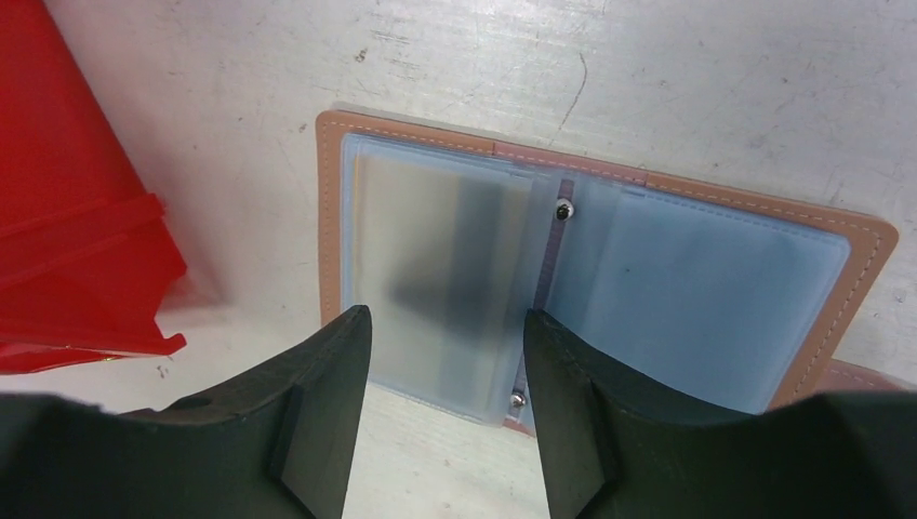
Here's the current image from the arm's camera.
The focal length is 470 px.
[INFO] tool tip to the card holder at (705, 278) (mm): 76
